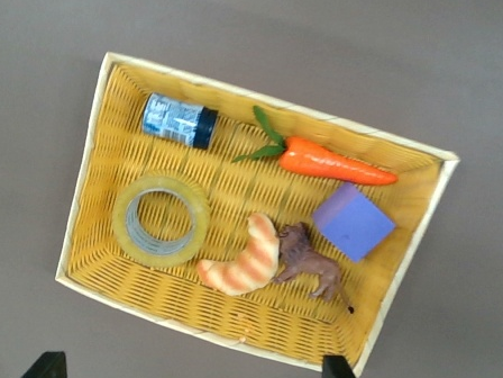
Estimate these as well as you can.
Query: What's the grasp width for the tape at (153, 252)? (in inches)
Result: ~4 inches
